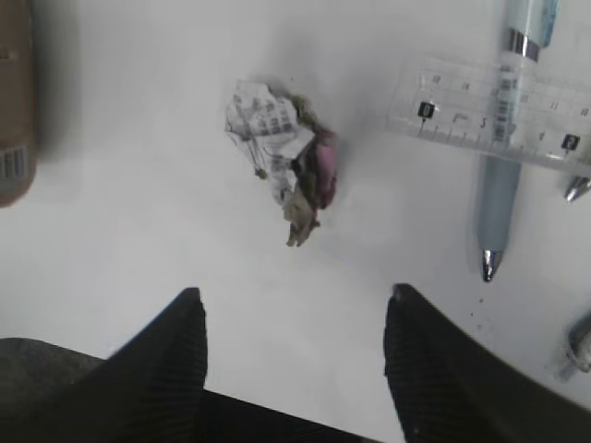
The approach depth from the fingertips to the tiny scrap seen at <275, 129> is about 0.069 meters.
The approach depth from the fingertips to the blue pen seen at <530, 17> is about 0.056 meters.
Aligning the claw with the tiny scrap seen at <275, 129> in the gripper's own frame takes 0.005 meters left and 0.028 meters up.
Lining up the fingers on the blue pen seen at <530, 17> means moving them 0.078 meters right and 0.067 meters up.
